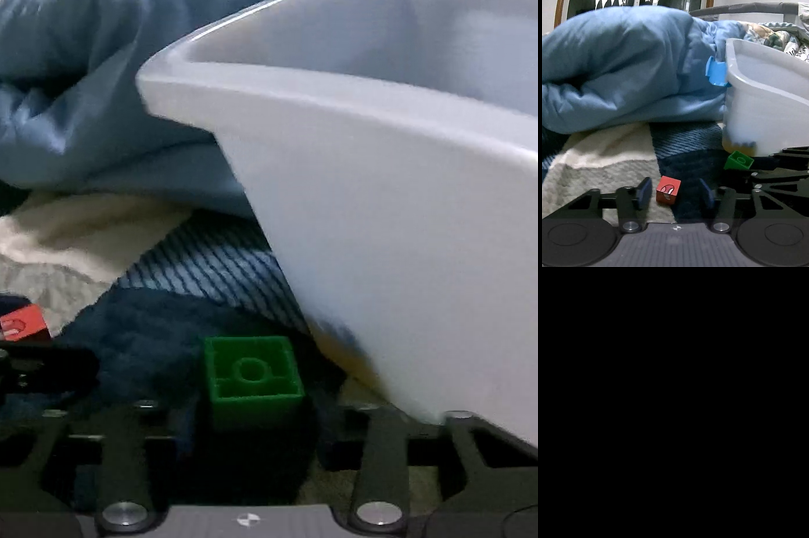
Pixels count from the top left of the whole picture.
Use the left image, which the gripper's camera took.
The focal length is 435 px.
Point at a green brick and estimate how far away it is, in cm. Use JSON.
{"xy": [255, 380], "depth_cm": 15.0}
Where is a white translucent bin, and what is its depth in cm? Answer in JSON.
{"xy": [464, 243], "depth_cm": 6.5}
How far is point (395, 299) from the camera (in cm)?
10.3
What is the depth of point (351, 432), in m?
0.091
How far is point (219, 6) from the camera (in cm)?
18.7
